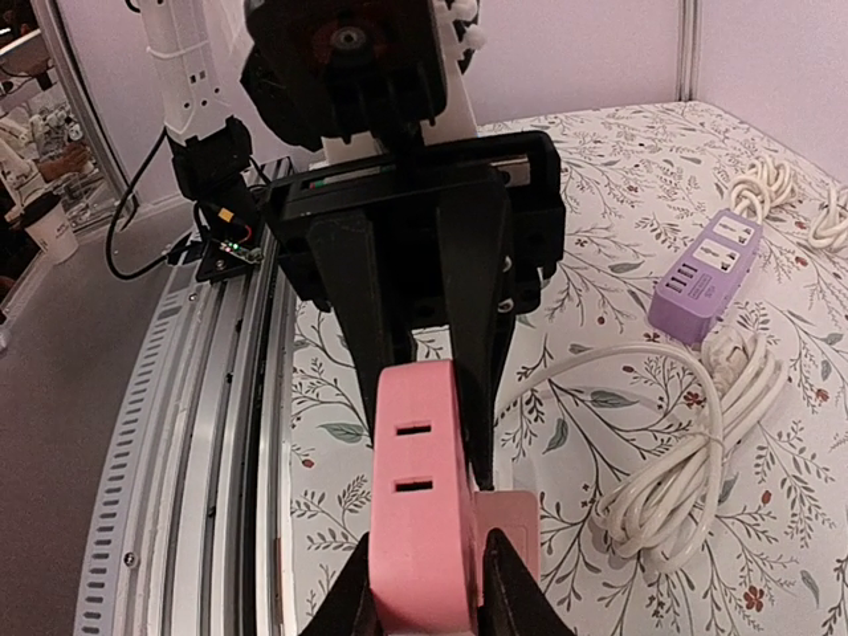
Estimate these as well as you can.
Prompt: Can you tell how far the purple power strip is from the camera?
Response: 28.6 cm

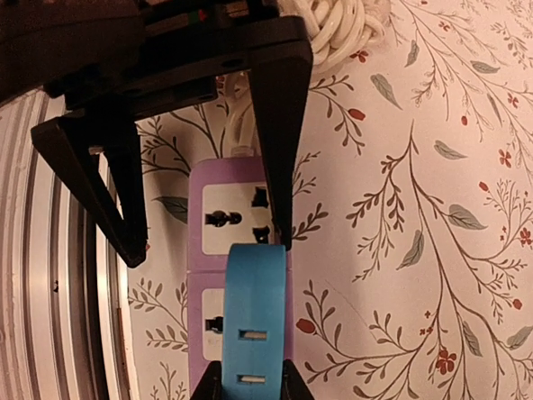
Prompt: Can you tell how far the purple power strip is from the camera?
Response: 13.8 cm

